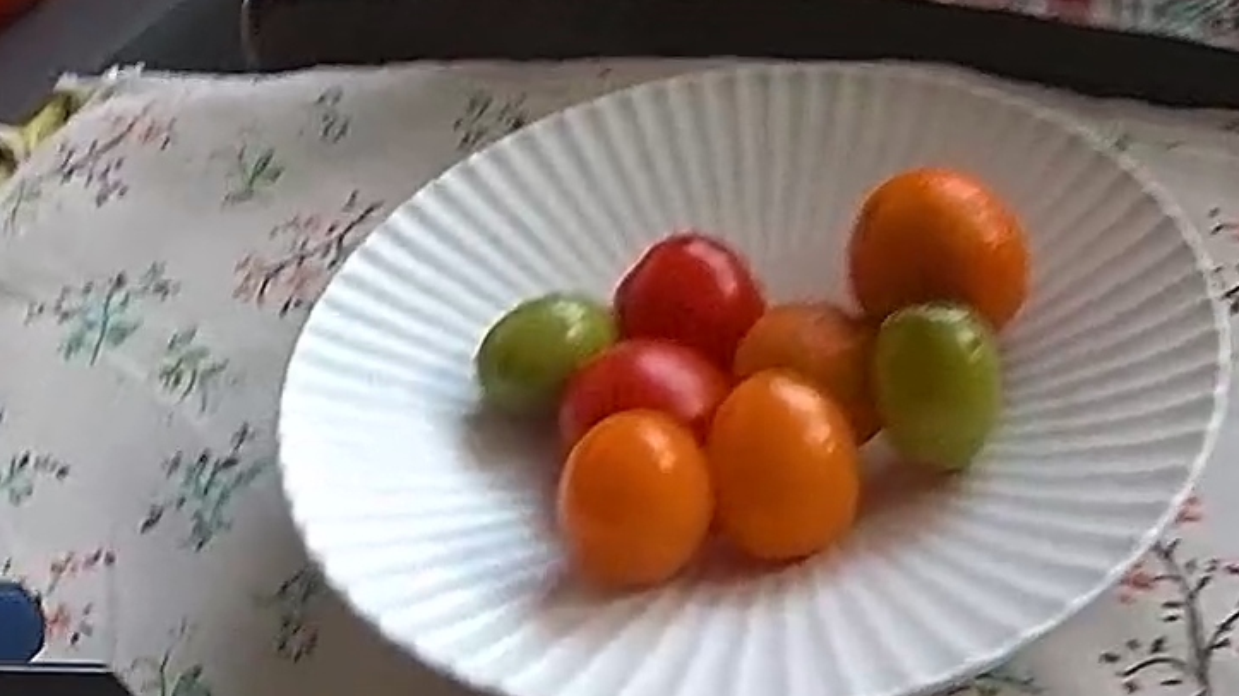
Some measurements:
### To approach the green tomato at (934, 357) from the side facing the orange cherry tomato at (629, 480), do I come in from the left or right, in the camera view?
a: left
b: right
a

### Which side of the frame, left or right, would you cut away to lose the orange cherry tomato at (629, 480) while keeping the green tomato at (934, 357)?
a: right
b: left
b

